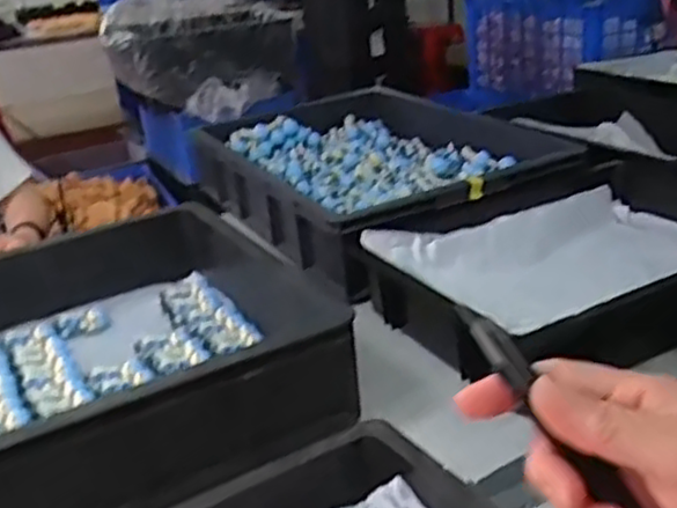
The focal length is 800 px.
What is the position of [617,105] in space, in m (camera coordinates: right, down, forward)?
(0.443, -0.235, 1.268)

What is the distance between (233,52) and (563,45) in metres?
0.927

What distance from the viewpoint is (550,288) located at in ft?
2.991

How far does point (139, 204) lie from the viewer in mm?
2446

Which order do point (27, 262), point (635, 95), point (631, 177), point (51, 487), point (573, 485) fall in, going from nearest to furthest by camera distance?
point (573, 485) < point (51, 487) < point (27, 262) < point (631, 177) < point (635, 95)

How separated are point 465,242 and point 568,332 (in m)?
0.271

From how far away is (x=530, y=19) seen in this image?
88.99 inches

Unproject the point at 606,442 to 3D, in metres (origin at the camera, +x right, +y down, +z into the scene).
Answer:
(0.100, 0.070, 0.297)

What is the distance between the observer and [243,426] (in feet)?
2.274

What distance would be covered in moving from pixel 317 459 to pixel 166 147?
1981mm

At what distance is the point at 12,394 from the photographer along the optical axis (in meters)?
0.811

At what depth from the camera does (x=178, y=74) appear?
2141mm

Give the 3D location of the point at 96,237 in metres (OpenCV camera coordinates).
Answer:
(-0.290, -0.019, 0.956)

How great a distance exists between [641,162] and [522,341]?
0.361m

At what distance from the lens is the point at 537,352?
0.727 m

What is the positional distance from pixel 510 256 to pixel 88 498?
1.801ft

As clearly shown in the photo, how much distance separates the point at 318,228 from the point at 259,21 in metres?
1.453

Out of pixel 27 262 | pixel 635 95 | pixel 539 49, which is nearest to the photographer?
pixel 27 262

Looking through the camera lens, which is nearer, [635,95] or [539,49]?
[635,95]

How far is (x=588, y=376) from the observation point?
1.071ft

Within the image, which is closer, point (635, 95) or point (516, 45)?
point (635, 95)

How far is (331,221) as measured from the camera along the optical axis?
0.966 metres

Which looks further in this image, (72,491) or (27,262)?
(27,262)
